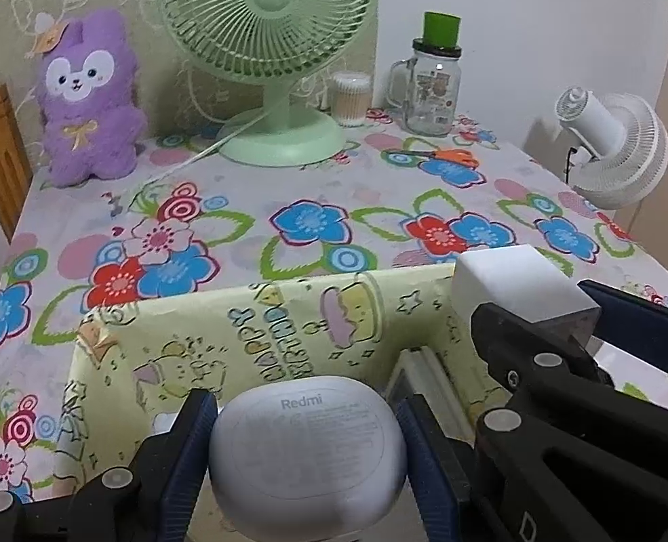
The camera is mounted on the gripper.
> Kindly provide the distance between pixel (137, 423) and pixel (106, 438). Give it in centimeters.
4.0
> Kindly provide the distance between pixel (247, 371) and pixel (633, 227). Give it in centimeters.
148.5
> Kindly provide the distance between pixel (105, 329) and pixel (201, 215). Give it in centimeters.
24.8
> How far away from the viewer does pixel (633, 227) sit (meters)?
1.184
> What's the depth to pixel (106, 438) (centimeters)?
14.9
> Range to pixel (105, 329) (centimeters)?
17.1
